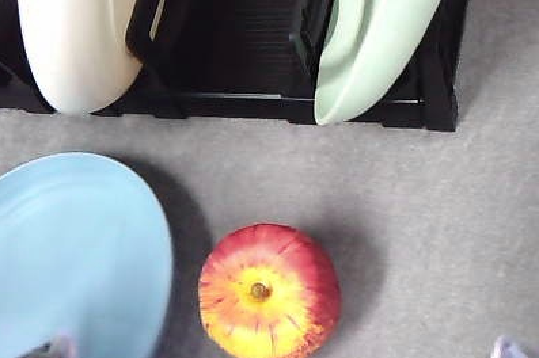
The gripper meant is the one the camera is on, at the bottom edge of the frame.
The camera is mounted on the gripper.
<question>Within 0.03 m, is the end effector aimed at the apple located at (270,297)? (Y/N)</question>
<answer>N</answer>
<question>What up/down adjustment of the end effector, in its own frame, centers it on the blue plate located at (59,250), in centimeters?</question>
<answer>8.7 down</answer>
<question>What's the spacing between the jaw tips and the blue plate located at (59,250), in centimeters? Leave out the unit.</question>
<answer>32.1</answer>
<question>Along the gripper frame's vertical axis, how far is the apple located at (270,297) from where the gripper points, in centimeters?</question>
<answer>5.9 down</answer>
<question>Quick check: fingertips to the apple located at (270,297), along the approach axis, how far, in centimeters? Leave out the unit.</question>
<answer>14.2</answer>
